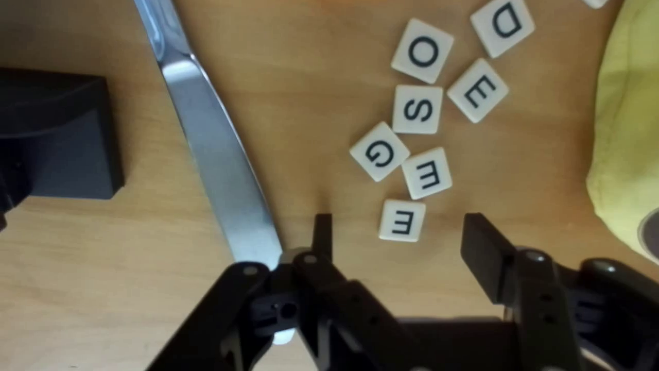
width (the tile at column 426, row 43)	1.9 centimetres
